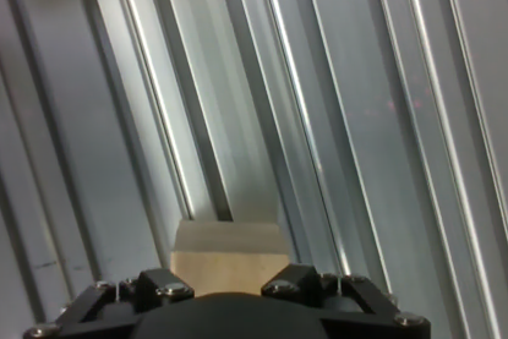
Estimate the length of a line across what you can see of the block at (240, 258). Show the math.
Real span: about 5.8 cm
Endpoints: (170, 257), (289, 260)
Span in the image = sqrt((289 - 170)^2 + (260 - 257)^2) = 119 px
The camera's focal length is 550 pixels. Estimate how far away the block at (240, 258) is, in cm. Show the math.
Distance = focal length * real span / span in the image = 550 * 5.8 / 119 = 26.8 cm
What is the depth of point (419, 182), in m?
0.330
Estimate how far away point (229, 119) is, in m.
0.324
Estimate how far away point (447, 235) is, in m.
0.333
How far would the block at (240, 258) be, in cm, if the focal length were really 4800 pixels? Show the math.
Distance = focal length * real span / span in the image = 4800 * 5.8 / 119 = 233.9 cm
